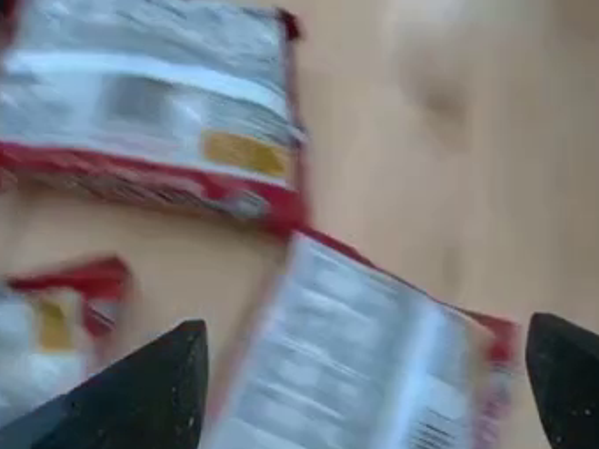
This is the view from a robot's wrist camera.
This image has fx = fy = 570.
For pointing straight at the red-white packet at pixel (349, 421), is the needed shift up or down in the camera frame? Answer: Should be down.
How far does the arm still need to advance before the fingertips are even with the red-white packet at pixel (349, 421)? Answer: 6.2 cm forward.
